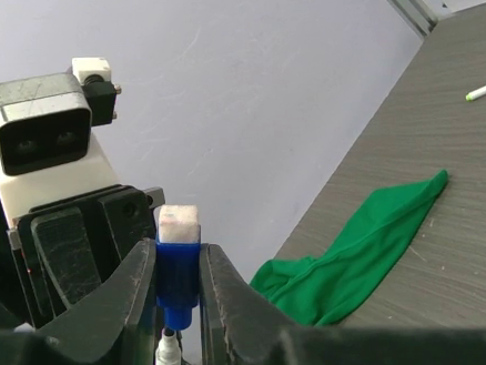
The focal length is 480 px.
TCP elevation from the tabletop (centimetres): 32.4
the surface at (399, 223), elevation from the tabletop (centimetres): 2.0
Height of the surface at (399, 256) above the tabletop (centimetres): 0.0
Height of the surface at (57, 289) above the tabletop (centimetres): 33.3
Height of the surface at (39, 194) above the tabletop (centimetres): 36.3
